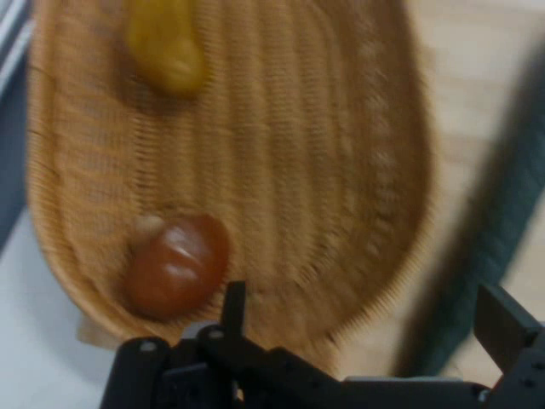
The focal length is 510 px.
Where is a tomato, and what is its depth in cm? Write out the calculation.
Location: (177, 267)
Endpoints: (127, 308), (227, 236)
Apparent size = √((227 - 127)² + (308 - 236)²) = 123 px
Physical size ≈ 8.3 cm
Depth = focal length × physical size / apparent size = 510 × 8.3 / 123 = 34.4 cm
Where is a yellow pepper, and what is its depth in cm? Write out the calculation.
Location: (167, 43)
Endpoints: (129, 47), (202, 47)
Apparent size = 202 - 129 = 73 px
Physical size ≈ 5.3 cm
Depth = focal length × physical size / apparent size = 510 × 5.3 / 73 = 37.0 cm
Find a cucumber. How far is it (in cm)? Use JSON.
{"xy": [502, 231], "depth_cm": 36.6}
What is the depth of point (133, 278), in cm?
34.4
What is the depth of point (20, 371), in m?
0.382
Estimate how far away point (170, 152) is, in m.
0.401
